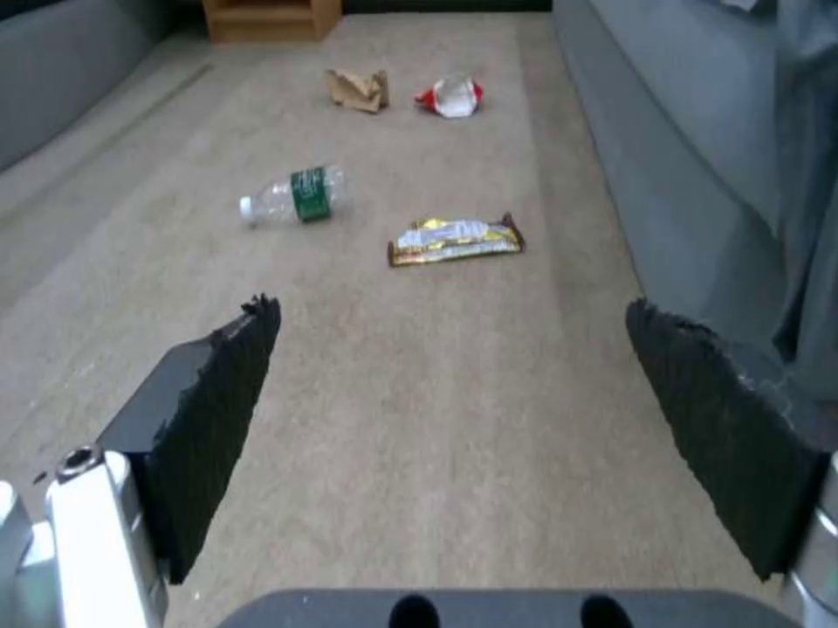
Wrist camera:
As for the crumpled brown paper bag and the black-and-yellow wrapper @ (456, 239), the farther away is the crumpled brown paper bag.
As for the green label and the red-and-white wrapper @ (449, 95), the farther away is the red-and-white wrapper.
The maximum extent of the red-and-white wrapper @ (449, 95) is roughly 16.2 cm.
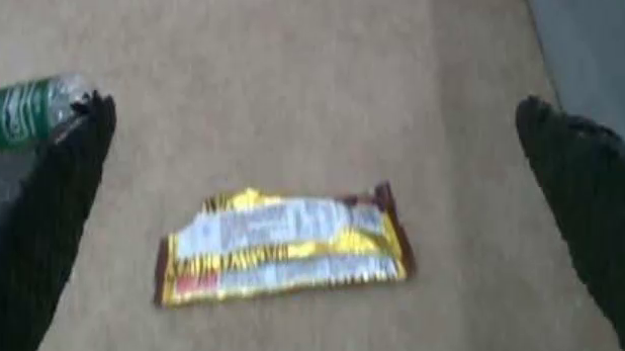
The maximum extent of the black-and-yellow foil snack wrapper is roughly 20.4 cm.
